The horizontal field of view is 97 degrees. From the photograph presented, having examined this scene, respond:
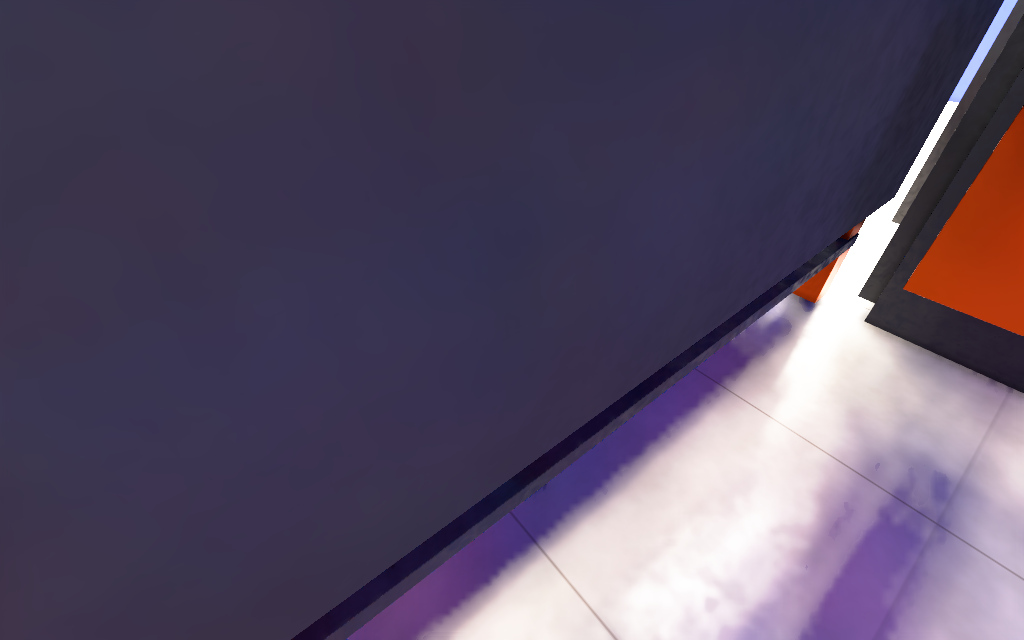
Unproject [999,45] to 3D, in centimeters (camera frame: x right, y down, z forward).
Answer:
(124.7, -70.2, 116.1)

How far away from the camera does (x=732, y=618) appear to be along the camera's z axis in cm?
67.1

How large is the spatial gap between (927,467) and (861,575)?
0.301m

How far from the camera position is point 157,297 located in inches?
7.89

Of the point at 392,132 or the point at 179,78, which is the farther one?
the point at 392,132

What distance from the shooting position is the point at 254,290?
226 mm

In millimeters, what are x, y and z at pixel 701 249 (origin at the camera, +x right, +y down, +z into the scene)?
(222, -83, 531)

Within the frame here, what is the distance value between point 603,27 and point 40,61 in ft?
0.876

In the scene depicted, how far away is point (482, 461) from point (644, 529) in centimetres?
46.3

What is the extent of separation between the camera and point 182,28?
0.163 metres

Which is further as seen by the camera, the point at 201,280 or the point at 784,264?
the point at 784,264

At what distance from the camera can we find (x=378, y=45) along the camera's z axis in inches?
8.11

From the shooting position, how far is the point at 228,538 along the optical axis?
0.969 feet

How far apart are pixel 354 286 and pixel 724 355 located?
1.035 metres

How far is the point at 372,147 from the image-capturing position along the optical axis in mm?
227

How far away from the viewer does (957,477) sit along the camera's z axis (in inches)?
33.07

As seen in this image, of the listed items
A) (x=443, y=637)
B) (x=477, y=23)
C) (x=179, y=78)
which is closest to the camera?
(x=179, y=78)

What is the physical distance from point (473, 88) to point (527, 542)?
718 millimetres

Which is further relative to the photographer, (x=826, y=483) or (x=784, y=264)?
(x=826, y=483)

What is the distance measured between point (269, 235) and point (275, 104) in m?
0.059

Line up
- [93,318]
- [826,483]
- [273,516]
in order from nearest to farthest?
[93,318] → [273,516] → [826,483]

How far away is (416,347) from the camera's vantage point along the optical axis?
317mm

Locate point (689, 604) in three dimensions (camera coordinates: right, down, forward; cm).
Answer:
(26.8, 43.0, 68.6)
